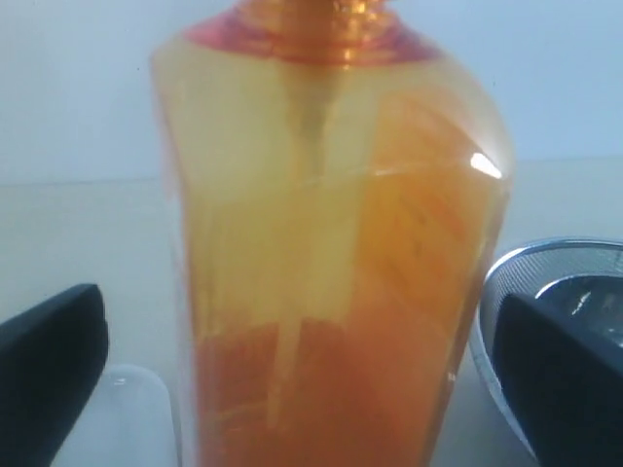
What depth would a depth sensor at the camera report for the point at (42, 417), in inches? Round it.
3 inches
Between the point at (148, 226) and the point at (119, 385), what's the distance, in inches? Round it.
7 inches
Depth to the point at (616, 423), please. (Unit: inches) Round it.
3 inches
The point at (119, 385) and the point at (18, 243): which is further from the camera?
The point at (18, 243)
how about the point at (106, 249), is it farther than 10 inches from the camera
Yes
i need the depth for the point at (148, 226)
(Unit: inches) Round it.
17 inches
